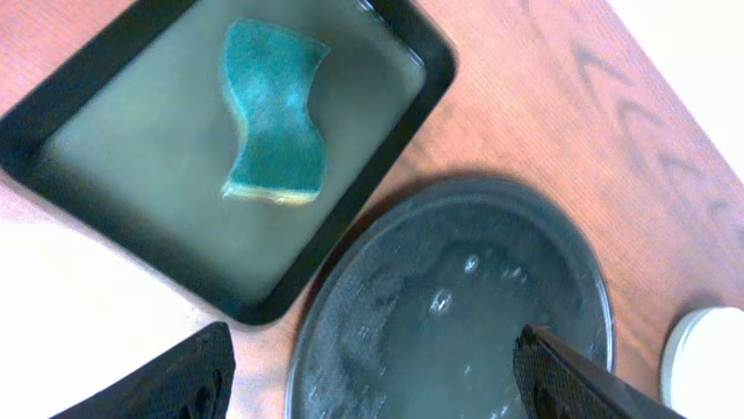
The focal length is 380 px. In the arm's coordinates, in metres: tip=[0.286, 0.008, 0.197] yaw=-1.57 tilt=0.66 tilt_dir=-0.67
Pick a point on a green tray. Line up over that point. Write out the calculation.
Green tray: at (430, 70)
Going straight down, the gripper lands at: (252, 265)
Offset right in the image ≈ 0.148 m
Offset up in the image ≈ 0.172 m
Image right, in the arm's axes = (cos(yaw), sin(yaw)) = (cos(-1.57), sin(-1.57)) = (0.001, -1.000)
Image up, in the arm's axes = (-sin(yaw), cos(yaw)) = (1.000, 0.001)
Move = offset right * image right + offset up * image up = 0.148 * (0.001, -1.000) + 0.172 * (1.000, 0.001) = (0.172, -0.148) m
Goal = tip + move = (0.286, 0.008) + (0.172, -0.148) = (0.458, -0.140) m
Distance to move = sqrt(0.172^2 + (-0.148)^2) = 0.227 m
Already lined up (within 0.02 m)? 0.227 >= 0.02, so no
